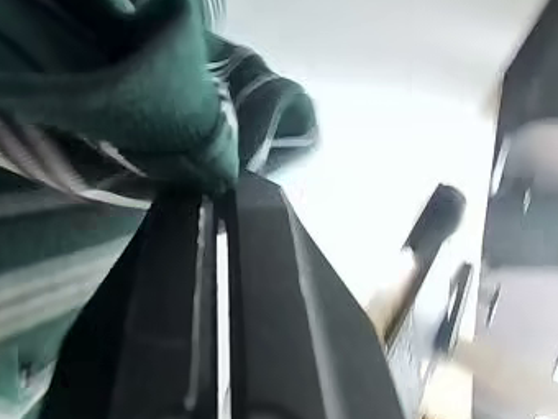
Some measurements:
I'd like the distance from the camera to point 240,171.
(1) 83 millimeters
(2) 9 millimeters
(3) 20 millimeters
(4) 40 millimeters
(1)
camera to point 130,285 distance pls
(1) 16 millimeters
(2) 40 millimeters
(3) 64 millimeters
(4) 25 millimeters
(3)
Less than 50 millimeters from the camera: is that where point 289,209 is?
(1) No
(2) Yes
(1)
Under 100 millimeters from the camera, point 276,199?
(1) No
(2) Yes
(2)
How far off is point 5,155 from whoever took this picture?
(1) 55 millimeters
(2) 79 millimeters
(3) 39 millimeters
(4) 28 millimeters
(2)
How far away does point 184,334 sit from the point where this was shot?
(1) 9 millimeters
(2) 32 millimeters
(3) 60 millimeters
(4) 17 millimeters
(3)
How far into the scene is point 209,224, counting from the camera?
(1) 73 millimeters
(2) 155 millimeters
(1)
